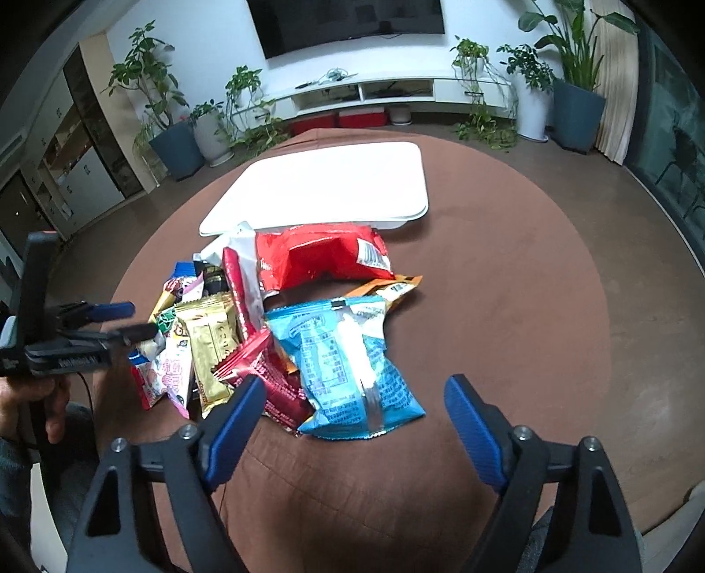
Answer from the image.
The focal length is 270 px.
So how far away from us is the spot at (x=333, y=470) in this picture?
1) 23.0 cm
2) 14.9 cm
2
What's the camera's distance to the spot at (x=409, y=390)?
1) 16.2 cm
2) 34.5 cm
1
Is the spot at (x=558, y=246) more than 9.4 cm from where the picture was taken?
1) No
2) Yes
2
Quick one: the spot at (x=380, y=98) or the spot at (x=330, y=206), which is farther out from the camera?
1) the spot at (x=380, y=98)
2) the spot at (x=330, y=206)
1
